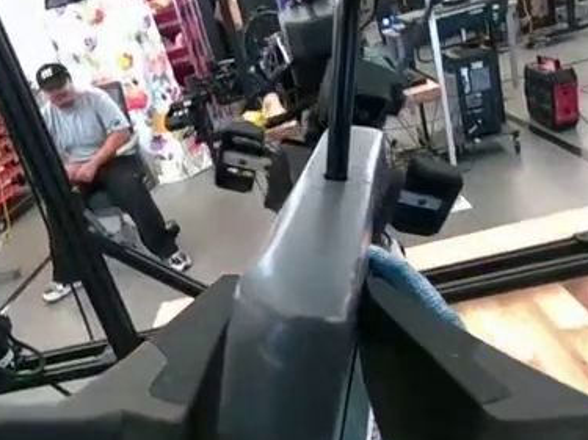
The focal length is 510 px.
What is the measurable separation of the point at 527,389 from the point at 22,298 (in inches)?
148.31

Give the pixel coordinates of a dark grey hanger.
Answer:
(303, 260)

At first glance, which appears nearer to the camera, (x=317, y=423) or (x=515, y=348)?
(x=317, y=423)

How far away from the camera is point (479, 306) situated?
0.723 meters

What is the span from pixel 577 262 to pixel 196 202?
12.405 ft

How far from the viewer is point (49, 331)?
2.792 meters

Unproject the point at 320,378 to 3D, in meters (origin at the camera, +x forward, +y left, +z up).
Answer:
(0.076, -0.004, -0.023)

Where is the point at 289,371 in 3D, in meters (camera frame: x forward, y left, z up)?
(0.075, 0.001, -0.022)

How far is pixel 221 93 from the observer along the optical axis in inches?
101.45

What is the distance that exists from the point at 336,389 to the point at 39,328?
3.195 m

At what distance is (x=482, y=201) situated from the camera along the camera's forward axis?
9.976 feet

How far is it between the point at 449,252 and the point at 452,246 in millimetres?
25

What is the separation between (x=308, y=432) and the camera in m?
0.076

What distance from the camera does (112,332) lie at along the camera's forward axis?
75.8 centimetres

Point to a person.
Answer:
(94, 130)

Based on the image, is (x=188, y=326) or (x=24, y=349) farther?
(x=24, y=349)

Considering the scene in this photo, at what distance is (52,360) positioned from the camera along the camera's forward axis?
0.832 metres

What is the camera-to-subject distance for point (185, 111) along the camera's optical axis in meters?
2.283

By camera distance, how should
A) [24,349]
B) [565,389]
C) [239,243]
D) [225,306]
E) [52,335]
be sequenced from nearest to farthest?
1. [565,389]
2. [225,306]
3. [24,349]
4. [52,335]
5. [239,243]
